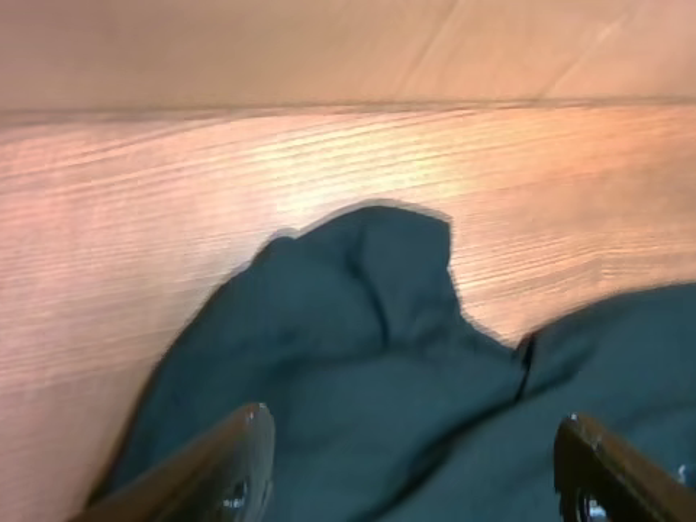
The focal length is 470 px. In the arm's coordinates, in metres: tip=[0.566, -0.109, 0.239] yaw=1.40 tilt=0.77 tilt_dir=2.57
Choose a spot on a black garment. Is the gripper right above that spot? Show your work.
Black garment: at (418, 411)
Going straight down, the gripper lands at: (288, 392)
Offset right in the picture ≈ 0.094 m
Offset up in the picture ≈ -0.014 m
Picture right, in the arm's axes = (cos(yaw), sin(yaw)) = (cos(1.40), sin(1.40)) = (0.170, 0.985)
Picture up, in the arm's axes = (-sin(yaw), cos(yaw)) = (-0.985, 0.170)
Move = offset right · picture right + offset up · picture up = 0.094 · (0.170, 0.985) + (-0.014) · (-0.985, 0.170) = (0.030, 0.090) m
Target = tip + move = (0.566, -0.109) + (0.030, 0.090) = (0.596, -0.019) m
Length of the move = √(0.030² + 0.090²) = 0.095 m
Lined up (within 0.02 m)? 0.095 ≥ 0.02, so no
